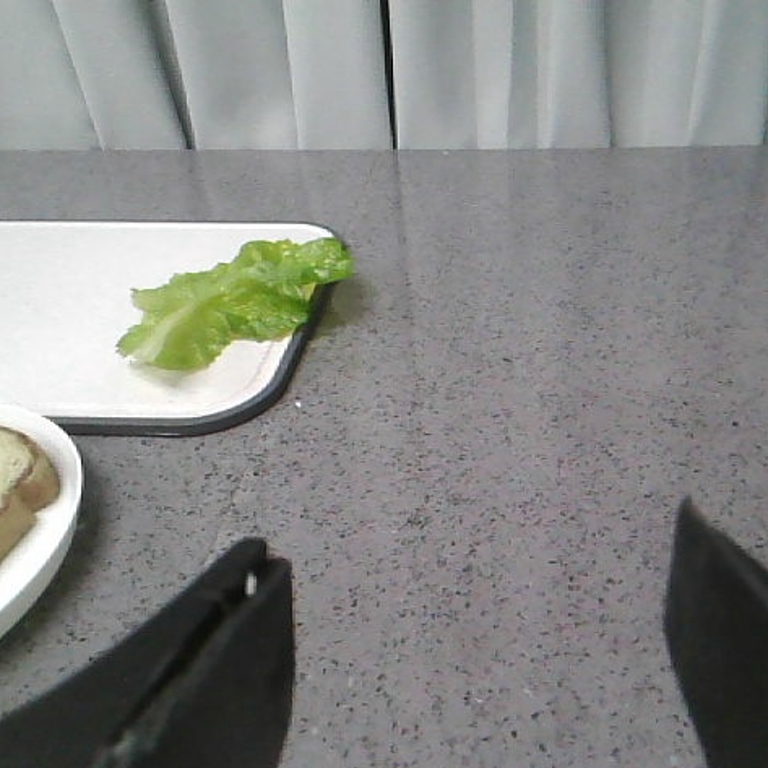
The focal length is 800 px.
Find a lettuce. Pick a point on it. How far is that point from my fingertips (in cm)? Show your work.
Where the fingertips would meet: pixel (480, 590), depth ~ 11.7 cm
Lettuce: pixel (254, 299), depth ~ 47.9 cm
Forward = object depth - fingertip depth = 47.9 - 11.7 = 36.2 cm
Right of the fingertips ~ -12.6 cm
Down from the fingertips ~ -7.5 cm
Distance = sqrt(forward**2 + right**2 + down**2) = sqrt(36.2**2 + (-12.6)**2 + (-7.5)**2) = 39.1 cm
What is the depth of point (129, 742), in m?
0.07
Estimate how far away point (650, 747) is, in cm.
26.1
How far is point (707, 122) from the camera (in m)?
0.73
